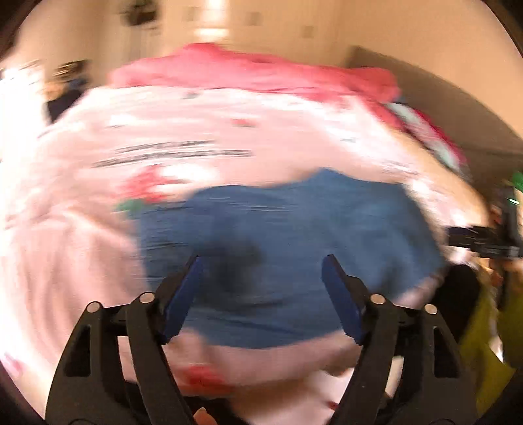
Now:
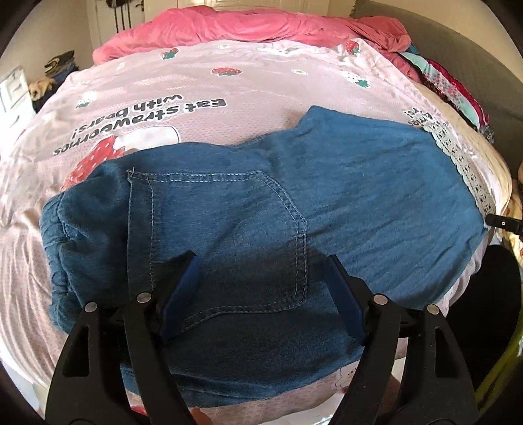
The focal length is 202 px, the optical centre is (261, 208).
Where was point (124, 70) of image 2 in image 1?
[149, 100]
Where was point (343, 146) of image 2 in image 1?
[334, 195]
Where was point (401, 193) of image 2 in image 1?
[374, 227]
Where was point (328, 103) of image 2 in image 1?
[325, 158]
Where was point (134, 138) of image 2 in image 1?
[176, 172]
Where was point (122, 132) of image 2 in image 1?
[163, 163]
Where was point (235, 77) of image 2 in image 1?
[251, 130]
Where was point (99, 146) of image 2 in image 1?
[142, 170]
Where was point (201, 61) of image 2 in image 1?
[220, 109]
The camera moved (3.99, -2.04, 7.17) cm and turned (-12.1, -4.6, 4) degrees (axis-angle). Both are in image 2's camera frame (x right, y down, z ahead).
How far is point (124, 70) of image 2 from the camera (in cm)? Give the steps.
In image 1: (149, 100)
Lens distortion: too large to triangulate
Depth by eye ≈ 33.8 cm
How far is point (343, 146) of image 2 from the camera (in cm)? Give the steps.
In image 1: (334, 195)
Lens distortion: too large to triangulate
Depth by eye ≈ 17.5 cm
